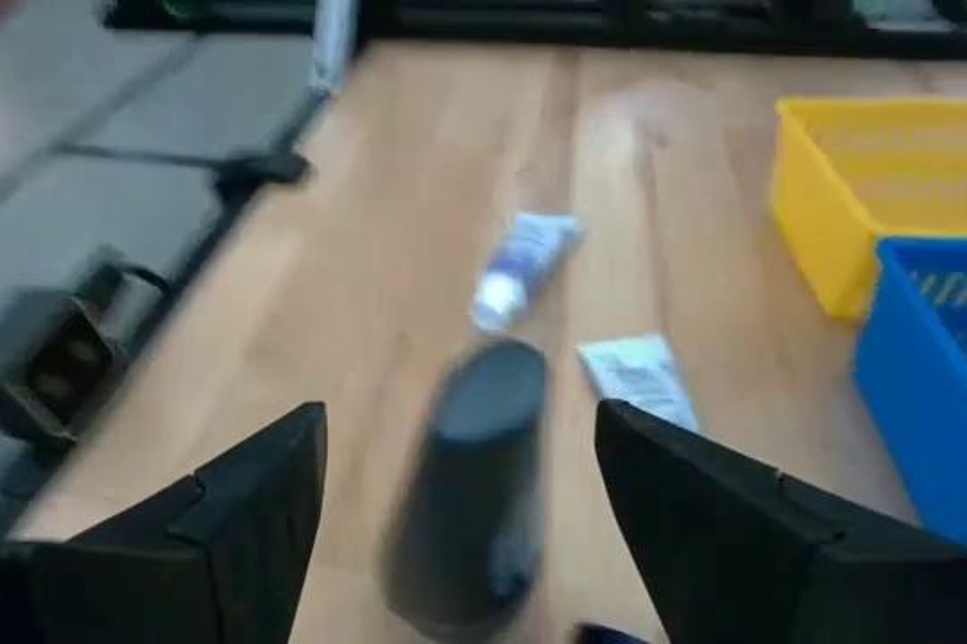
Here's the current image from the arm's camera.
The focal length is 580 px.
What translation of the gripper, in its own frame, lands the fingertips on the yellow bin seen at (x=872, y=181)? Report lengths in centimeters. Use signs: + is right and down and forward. (23.0, -2.1, 20.5)
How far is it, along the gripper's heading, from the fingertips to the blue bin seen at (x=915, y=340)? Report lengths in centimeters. 7.8
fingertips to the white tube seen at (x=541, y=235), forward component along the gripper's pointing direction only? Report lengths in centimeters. 19.2
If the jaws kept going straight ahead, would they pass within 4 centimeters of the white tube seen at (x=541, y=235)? no
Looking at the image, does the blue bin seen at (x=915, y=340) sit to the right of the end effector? yes
